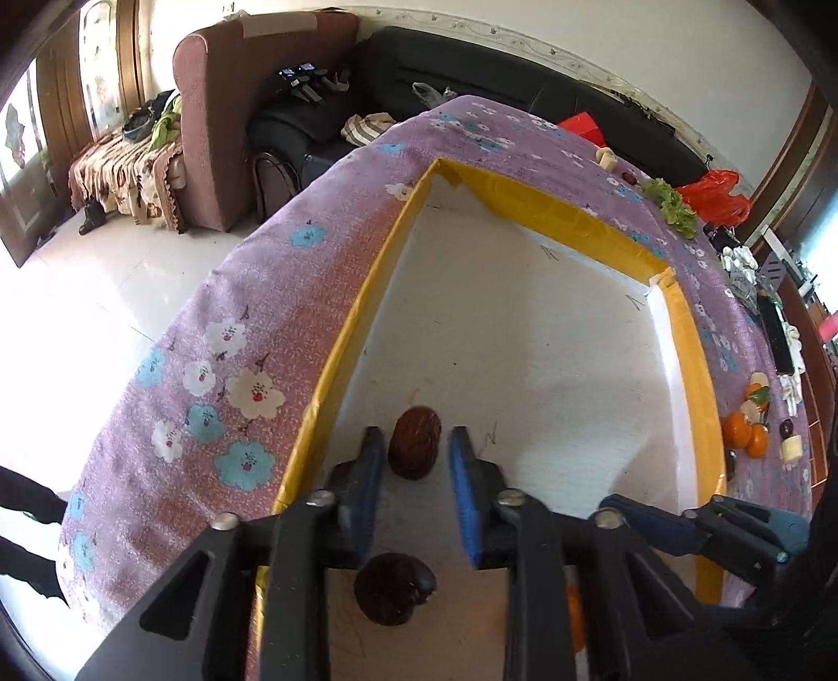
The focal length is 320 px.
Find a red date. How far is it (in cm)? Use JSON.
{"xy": [414, 443], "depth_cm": 12.7}
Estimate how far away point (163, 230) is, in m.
1.123
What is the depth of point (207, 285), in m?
0.159
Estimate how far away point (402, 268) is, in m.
0.187
